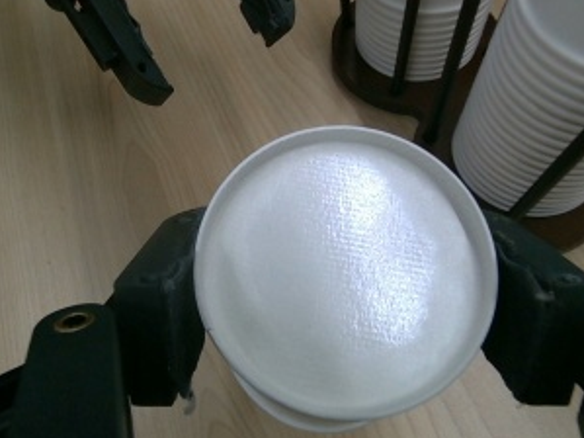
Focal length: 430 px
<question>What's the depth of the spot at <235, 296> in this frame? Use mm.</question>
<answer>approximately 79 mm</answer>
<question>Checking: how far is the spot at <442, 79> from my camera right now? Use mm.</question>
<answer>approximately 195 mm</answer>
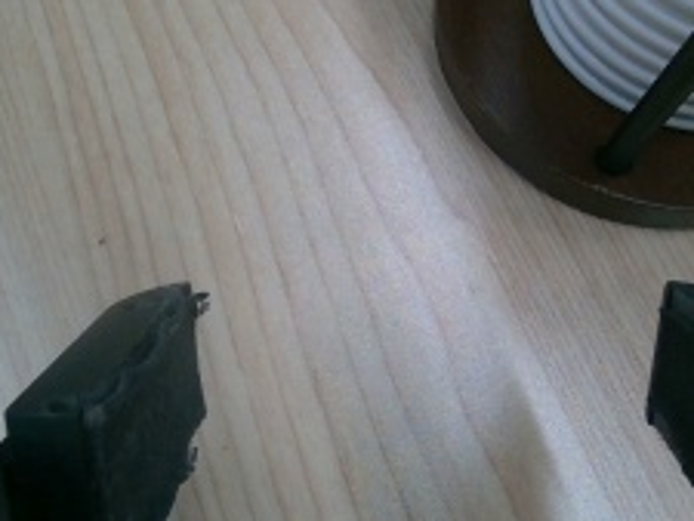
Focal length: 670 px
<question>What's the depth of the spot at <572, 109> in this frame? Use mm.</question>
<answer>approximately 150 mm</answer>
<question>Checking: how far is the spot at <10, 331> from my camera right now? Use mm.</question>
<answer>approximately 144 mm</answer>
